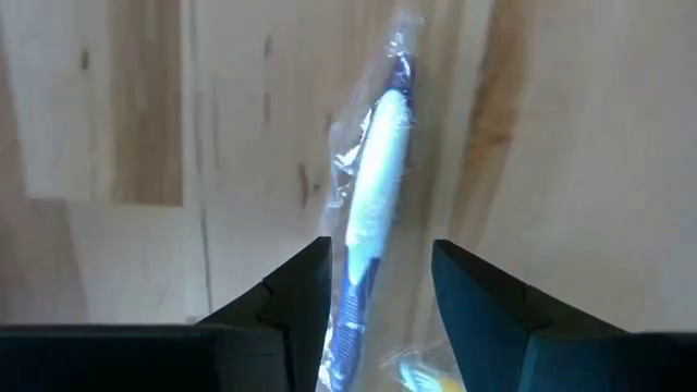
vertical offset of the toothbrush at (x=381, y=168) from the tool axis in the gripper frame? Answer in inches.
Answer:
up: 1.1 inches
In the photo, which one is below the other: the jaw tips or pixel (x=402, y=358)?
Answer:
pixel (x=402, y=358)
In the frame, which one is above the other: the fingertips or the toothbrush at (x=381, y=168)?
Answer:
the toothbrush at (x=381, y=168)
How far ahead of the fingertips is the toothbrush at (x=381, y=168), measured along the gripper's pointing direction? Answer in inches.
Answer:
0.3 inches
